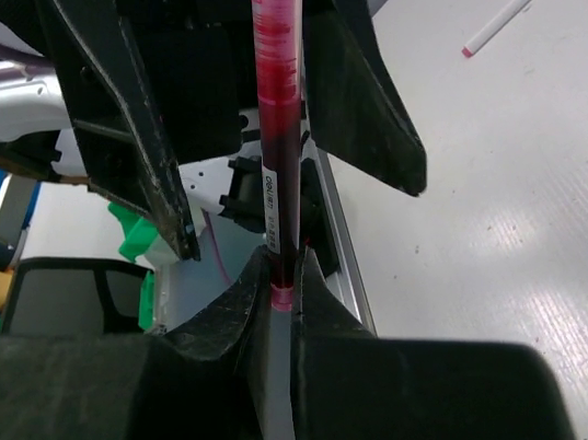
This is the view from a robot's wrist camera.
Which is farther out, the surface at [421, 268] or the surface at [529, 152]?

surface at [421, 268]

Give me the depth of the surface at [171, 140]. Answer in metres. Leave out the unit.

0.164

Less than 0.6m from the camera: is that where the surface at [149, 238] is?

no

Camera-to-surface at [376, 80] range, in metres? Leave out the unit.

0.124

